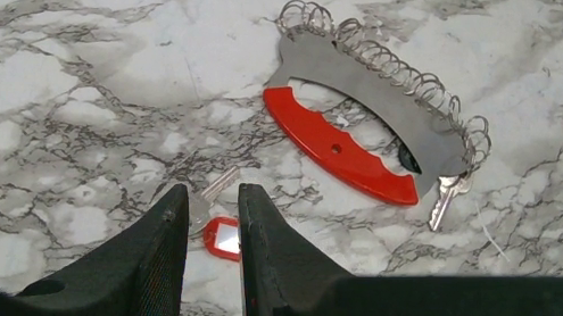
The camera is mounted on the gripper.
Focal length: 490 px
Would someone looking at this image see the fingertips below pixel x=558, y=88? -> yes
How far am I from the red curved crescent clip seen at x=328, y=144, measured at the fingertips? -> 17.3 cm
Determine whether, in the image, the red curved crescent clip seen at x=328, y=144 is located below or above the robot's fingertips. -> above
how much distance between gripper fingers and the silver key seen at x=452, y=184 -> 22.2 cm
